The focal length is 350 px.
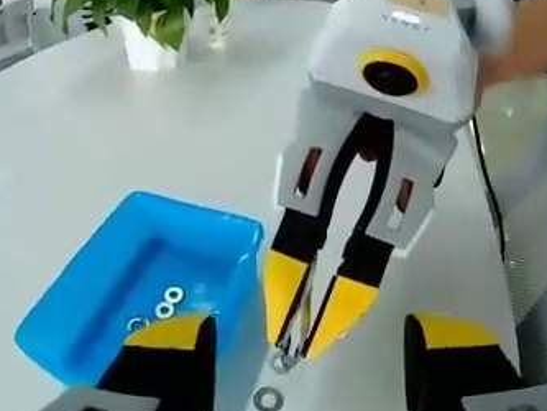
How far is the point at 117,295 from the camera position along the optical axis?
0.256 metres

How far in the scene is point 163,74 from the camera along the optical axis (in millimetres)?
643

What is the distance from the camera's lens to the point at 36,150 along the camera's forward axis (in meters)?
0.419

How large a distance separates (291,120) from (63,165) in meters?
0.328

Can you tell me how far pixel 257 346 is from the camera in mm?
235

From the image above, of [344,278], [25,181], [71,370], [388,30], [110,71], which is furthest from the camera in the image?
[110,71]

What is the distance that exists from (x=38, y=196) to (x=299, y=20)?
106.8 centimetres

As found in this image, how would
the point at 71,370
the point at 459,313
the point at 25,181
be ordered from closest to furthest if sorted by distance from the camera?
the point at 71,370 < the point at 459,313 < the point at 25,181

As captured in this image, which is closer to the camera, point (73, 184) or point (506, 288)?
point (506, 288)

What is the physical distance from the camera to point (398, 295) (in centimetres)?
26.6

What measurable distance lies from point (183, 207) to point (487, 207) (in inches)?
12.75

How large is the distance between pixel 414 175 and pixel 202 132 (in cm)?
35.6

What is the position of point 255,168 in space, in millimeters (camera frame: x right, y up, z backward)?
(-21, 42, -400)

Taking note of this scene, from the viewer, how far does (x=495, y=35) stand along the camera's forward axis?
10.8 cm

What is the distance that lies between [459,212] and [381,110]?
24.5 centimetres

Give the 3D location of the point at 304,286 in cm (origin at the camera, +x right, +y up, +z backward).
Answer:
(1.4, -3.9, -16.5)

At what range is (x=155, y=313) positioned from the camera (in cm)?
24.9

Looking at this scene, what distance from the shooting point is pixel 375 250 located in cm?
15.6

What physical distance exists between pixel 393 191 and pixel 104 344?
0.735ft

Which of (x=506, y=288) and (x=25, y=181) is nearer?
(x=506, y=288)

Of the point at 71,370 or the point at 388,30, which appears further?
the point at 71,370

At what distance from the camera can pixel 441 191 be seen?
368 mm

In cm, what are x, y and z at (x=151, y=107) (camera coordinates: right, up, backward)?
(-19.9, 15.2, -52.1)
